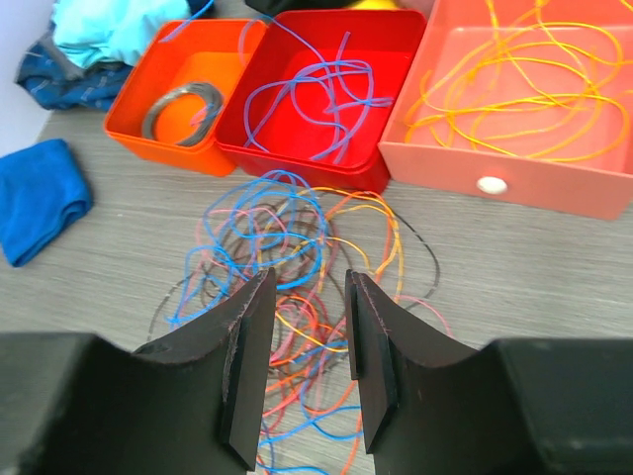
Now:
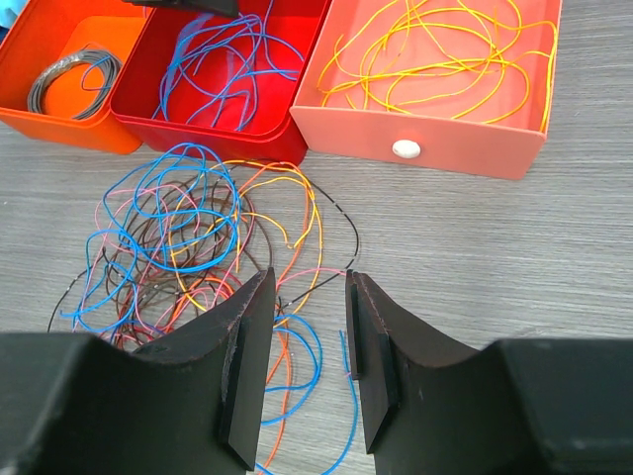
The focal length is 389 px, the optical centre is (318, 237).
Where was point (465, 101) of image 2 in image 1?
[554, 137]
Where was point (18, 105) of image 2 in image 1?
[133, 131]
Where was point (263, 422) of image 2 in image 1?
[338, 437]
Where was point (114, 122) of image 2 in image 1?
[216, 149]
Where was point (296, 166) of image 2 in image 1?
[379, 196]
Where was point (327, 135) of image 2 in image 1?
[413, 168]
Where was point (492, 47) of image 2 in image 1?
[586, 83]
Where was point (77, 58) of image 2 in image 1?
[185, 90]
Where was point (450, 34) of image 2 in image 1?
[541, 69]
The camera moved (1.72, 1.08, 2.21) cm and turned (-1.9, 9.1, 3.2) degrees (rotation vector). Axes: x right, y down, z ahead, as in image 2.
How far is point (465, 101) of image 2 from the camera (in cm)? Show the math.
In image 1: (554, 137)
Lens distortion: small
Corrected for the turn = (554, 137) rotated by (1.9, -9.1, -3.2) degrees = (472, 121)
Disparity in y = 121 - 101 = 20 px
Pixels from centre = 121 - 237 = -116 px
Depth = (focal length * move down - pixels from centre * move ahead) / disparity = (389 * 1.08 - (-116) * 2.21) / 20 = (420.12 - (-256.36)) / 20 = 676.48 / 20 = 33.8 cm
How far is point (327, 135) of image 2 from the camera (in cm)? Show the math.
In image 1: (413, 168)
Lens distortion: small
Corrected for the turn = (413, 168) rotated by (1.9, -9.1, -3.2) degrees = (346, 153)
Disparity in x = 346 - 327 = 19 px
Pixels from centre = 346 - 318 = 28 px
Depth = (focal length * move right - pixels from centre * move ahead) / disparity = (389 * 1.72 - 28 * 2.21) / 19 = (669.08 - 61.88) / 19 = 607.2 / 19 = 32.0 cm
